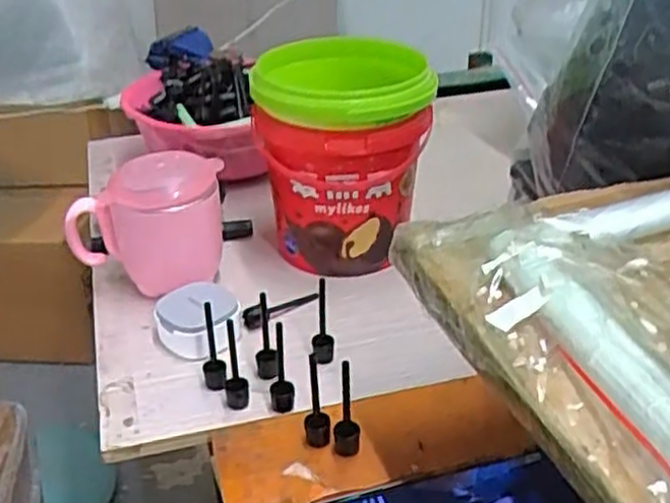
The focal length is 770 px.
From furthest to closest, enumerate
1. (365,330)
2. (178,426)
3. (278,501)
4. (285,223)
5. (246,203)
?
(246,203), (285,223), (365,330), (178,426), (278,501)

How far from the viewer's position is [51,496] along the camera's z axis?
4.487ft

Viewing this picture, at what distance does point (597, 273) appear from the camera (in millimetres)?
333

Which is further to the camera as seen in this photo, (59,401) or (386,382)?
(59,401)

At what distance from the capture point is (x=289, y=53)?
0.600 meters

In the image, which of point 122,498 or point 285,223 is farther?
point 122,498

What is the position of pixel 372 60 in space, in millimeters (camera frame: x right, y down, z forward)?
(31, -156, 637)

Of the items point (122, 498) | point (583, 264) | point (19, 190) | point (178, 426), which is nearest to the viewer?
point (583, 264)

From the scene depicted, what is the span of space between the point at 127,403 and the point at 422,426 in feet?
0.611

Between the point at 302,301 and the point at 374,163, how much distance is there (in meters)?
0.114

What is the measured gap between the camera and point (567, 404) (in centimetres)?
28.1

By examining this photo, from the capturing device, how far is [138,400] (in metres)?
0.494

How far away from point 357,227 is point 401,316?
75 millimetres

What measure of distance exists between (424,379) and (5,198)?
1333 millimetres

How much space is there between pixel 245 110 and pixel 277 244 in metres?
0.125

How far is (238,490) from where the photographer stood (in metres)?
0.423

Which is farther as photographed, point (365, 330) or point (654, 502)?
point (365, 330)

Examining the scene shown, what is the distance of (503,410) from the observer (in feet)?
1.523

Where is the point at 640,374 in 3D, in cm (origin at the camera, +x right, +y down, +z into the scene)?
(10.7, 4.3, 27.4)

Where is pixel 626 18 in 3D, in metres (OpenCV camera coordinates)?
(0.157, -0.125, 0.420)

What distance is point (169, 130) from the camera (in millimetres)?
686

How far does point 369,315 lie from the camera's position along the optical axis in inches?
22.24

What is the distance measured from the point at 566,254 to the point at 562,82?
0.630 ft
